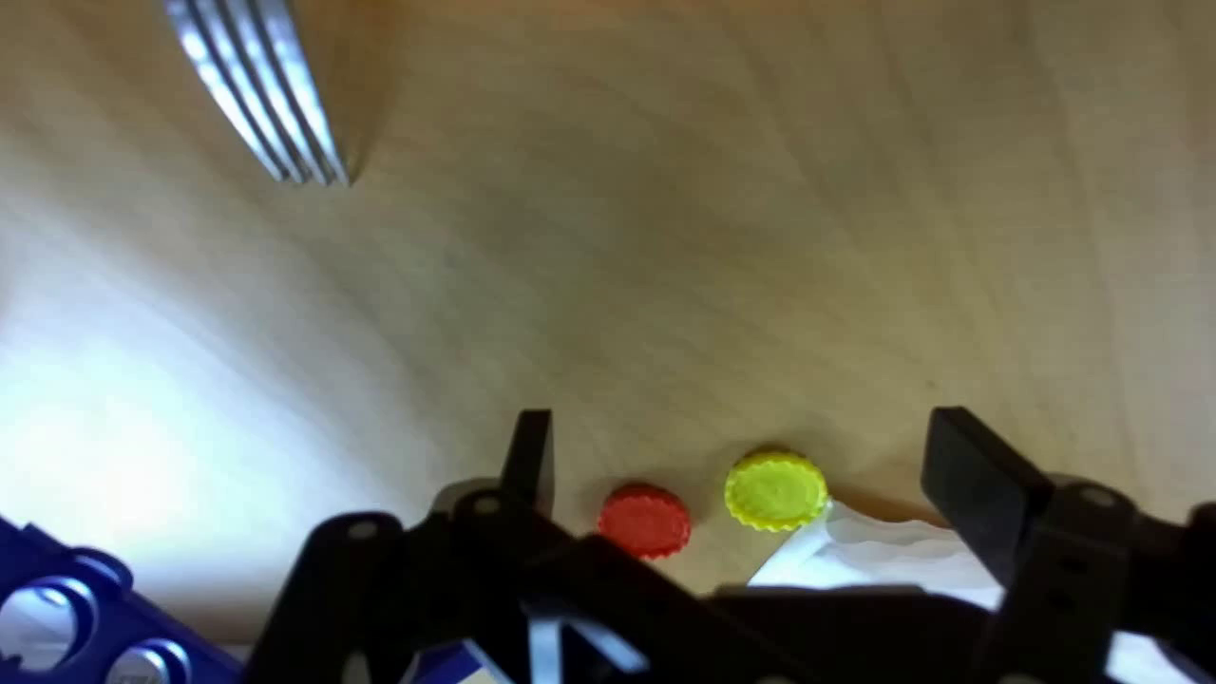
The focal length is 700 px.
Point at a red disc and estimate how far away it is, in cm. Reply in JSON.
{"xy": [645, 522], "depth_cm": 23.9}
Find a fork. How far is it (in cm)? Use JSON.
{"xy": [256, 89], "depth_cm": 15.6}
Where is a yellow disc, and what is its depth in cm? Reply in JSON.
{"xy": [776, 490], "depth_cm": 22.2}
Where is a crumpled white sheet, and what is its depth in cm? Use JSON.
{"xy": [883, 550], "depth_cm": 21.7}
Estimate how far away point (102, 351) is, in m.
0.23
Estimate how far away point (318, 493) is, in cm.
25.8
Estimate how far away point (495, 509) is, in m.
0.11
